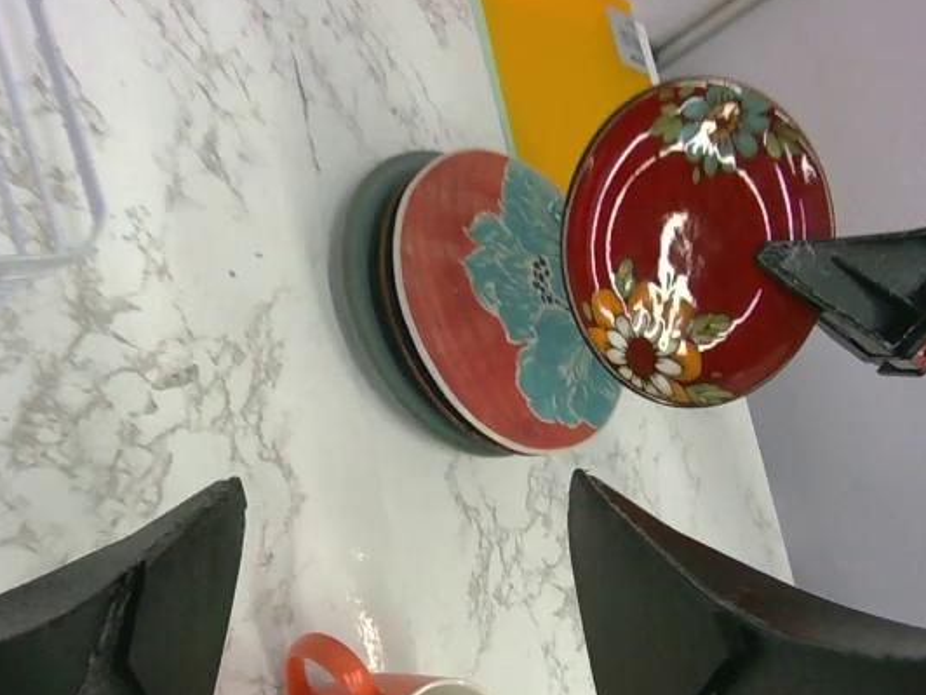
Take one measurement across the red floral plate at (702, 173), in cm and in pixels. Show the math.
Physical span: about 15.6 cm
Edge pixels: (698, 80), (698, 404)
Span in the image = 404 - 80 = 324 px
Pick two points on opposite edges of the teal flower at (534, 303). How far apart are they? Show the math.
Physical span: about 17.6 cm
Edge pixels: (501, 191), (571, 426)
Span in the image = sqrt((571 - 501)^2 + (426 - 191)^2) = 245 px
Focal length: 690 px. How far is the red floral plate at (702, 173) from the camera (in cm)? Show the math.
Distance from the camera = focal length * physical span / span in the image = 690 * 15.6 / 324 = 33.2 cm
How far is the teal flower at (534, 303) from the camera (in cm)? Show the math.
Distance from the camera = focal length * physical span / span in the image = 690 * 17.6 / 245 = 49.6 cm
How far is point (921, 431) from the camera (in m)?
0.69
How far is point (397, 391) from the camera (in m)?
0.41
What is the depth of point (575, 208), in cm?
31.9
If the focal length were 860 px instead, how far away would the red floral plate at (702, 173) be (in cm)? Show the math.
Distance from the camera = focal length * physical span / span in the image = 860 * 15.6 / 324 = 41.4 cm
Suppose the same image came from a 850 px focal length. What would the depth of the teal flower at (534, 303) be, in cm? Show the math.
Distance from the camera = focal length * physical span / span in the image = 850 * 17.6 / 245 = 61.1 cm
